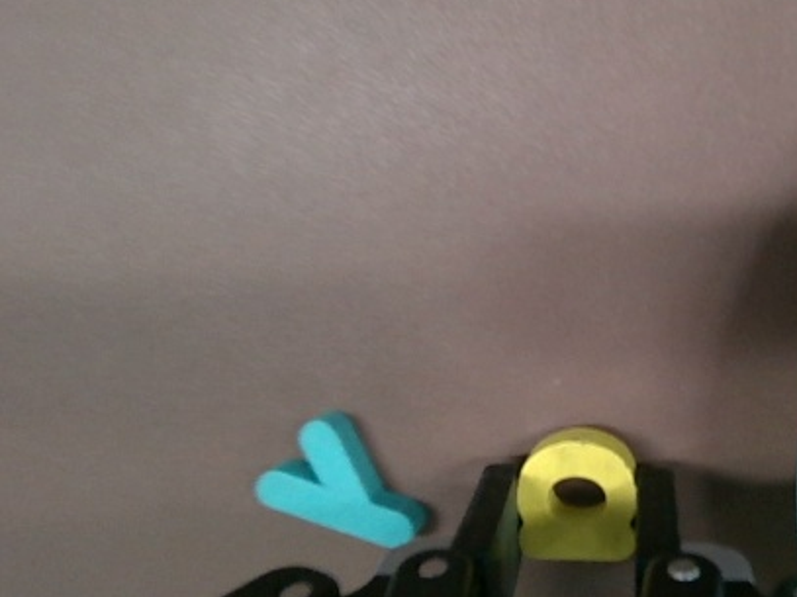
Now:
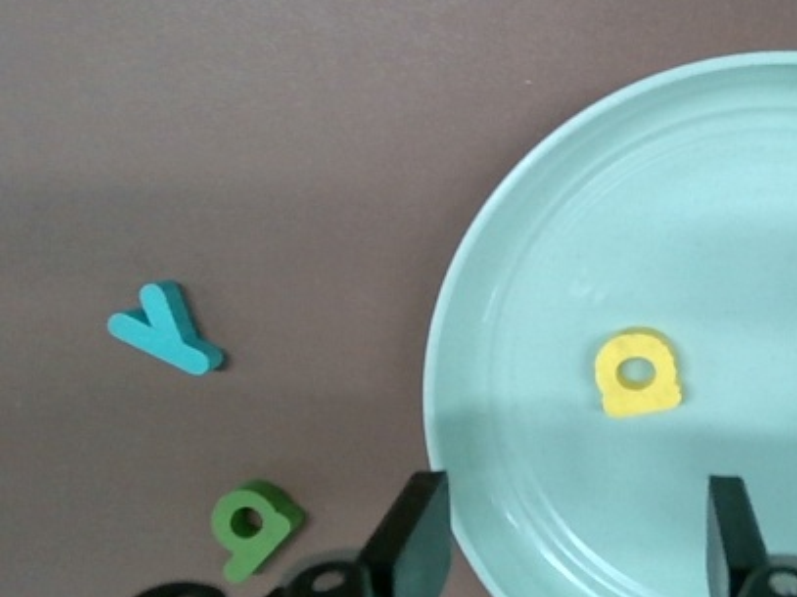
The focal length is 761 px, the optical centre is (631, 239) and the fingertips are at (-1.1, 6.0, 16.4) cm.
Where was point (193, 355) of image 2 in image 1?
[387, 519]
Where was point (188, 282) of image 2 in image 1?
[365, 411]
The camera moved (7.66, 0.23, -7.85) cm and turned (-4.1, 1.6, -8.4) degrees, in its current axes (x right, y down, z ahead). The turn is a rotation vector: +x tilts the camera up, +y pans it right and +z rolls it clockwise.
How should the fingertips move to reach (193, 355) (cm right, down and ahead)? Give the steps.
Same point in image 1: (387, 519)
Lens distortion: small
With the camera's turn undone = (387, 519) rotated by (4.1, -1.6, 8.4) degrees = (335, 422)
Disparity in x = 335 − 193 = 142 px
Pixels from centre = 335 − 631 = -296 px
Depth = (focal length × move right − pixels from centre × move ahead) ÷ disparity = (761 × 7.66 − (-296) × (-7.85)) ÷ 142 = (5829.26 − 2323.6) ÷ 142 = 3505.66 ÷ 142 = 24.7 cm
Right of the camera ≈ -14.4 cm
Down from the camera ≈ 3.8 cm
Offset = (right, down, depth) − fingertips = (-14.4, 3.8, 24.7) − (-1.1, 6.0, 16.4) = (-13.3, -2.2, 8.3) cm
Between the fingers? no
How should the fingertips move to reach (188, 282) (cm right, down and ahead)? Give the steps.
Same point in image 1: (365, 411)
Lens distortion: small
With the camera's turn undone = (365, 411) rotated by (4.1, -1.6, 8.4) degrees = (326, 314)
Disparity in x = 326 − 188 = 138 px
Pixels from centre = 326 − 631 = -305 px
Depth = (focal length × move right − pixels from centre × move ahead) ÷ disparity = (761 × 7.66 − (-305) × (-7.85)) ÷ 138 = (5829.26 − 2394.25) ÷ 138 = 3435.01 ÷ 138 = 24.9 cm
Right of the camera = (x − centre x) × depth ÷ focal length = (188 − 631) × 24.9 ÷ 761 = -14.5 cm
Down from the camera = (y − centre y) × depth ÷ focal length = (282 − 239) × 24.9 ÷ 761 = 1.4 cm
Offset = (right, down, depth) − fingertips = (-14.5, 1.4, 24.9) − (-1.1, 6.0, 16.4) = (-13.4, -4.6, 8.5) cm
Between the fingers? no
